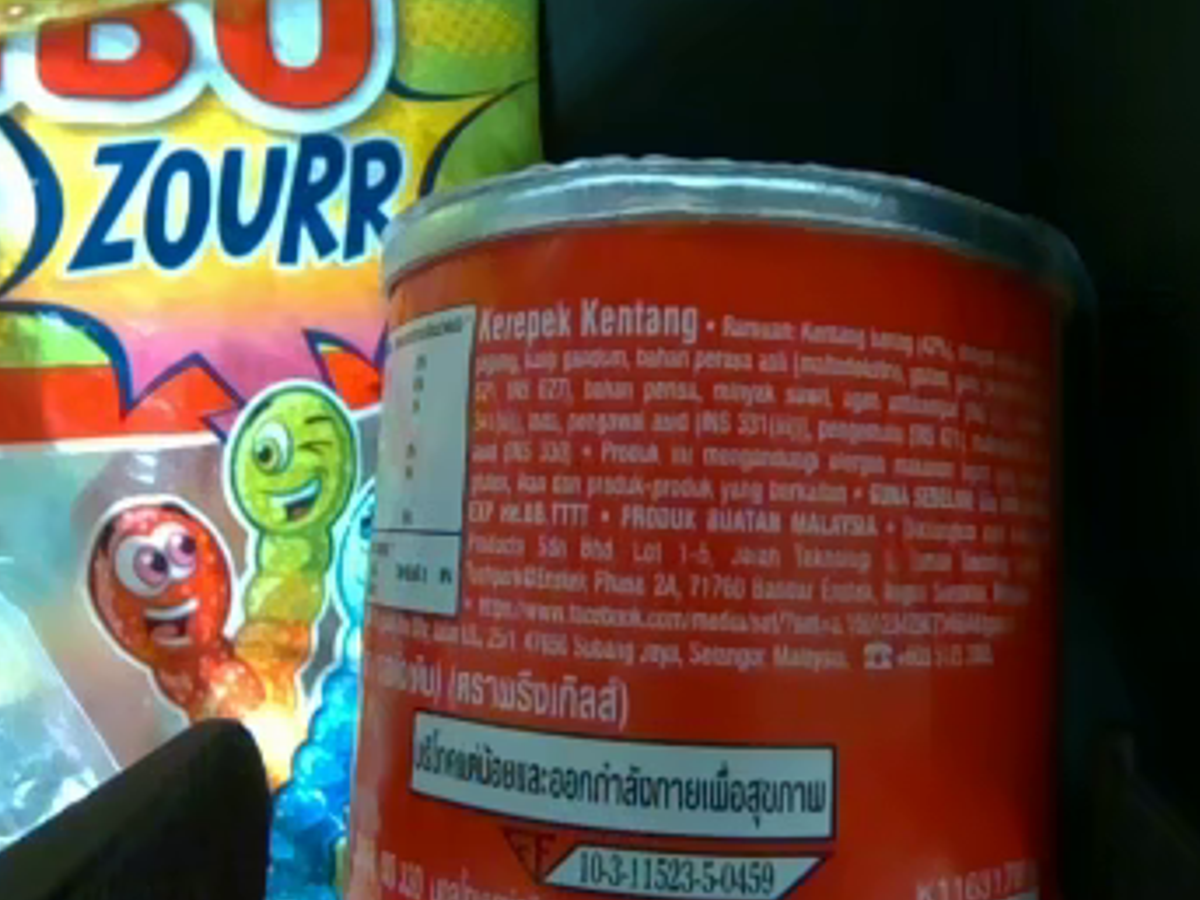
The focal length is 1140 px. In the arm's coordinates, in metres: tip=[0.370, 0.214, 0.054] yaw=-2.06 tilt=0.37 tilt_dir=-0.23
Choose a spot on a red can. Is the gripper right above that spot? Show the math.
Red can: at (708, 751)
Where the gripper would land: (645, 807)
Gap right in the image ≈ 0.006 m
Gap up in the image ≈ 0.011 m
Image right, in the arm's axes = (cos(yaw), sin(yaw)) = (cos(-2.06), sin(-2.06)) = (-0.470, -0.883)
Image up, in the arm's axes = (-sin(yaw), cos(yaw)) = (0.883, -0.470)
Move = gap right × image right + gap up × image up = 0.006 × (-0.470, -0.883) + 0.011 × (0.883, -0.470) = (0.007, -0.010) m
New position = tip + move = (0.370, 0.214) + (0.007, -0.010) = (0.377, 0.204) m
Distance to move = √(0.007² + (-0.010)²) = 0.012 m
Lined up (within 0.02 m)? 0.012 < 0.02, so yes
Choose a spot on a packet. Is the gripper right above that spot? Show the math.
Packet: at (33, 50)
Where the gripper would land: (645, 807)
Gap right in the image ≈ -0.071 m
Gap up in the image ≈ 0.069 m
Image right, in the arm's axes = (cos(yaw), sin(yaw)) = (cos(-2.06), sin(-2.06)) = (-0.470, -0.883)
Image up, in the arm's axes = (-sin(yaw), cos(yaw)) = (0.883, -0.470)
Move = gap right × image right + gap up × image up = -0.071 × (-0.470, -0.883) + 0.069 × (0.883, -0.470) = (0.094, 0.030) m
New position = tip + move = (0.370, 0.214) + (0.094, 0.030) = (0.464, 0.244) m
Distance to move = √(0.094² + 0.030²) = 0.099 m
Lined up (within 0.02 m)? 0.099 ≥ 0.02, so no
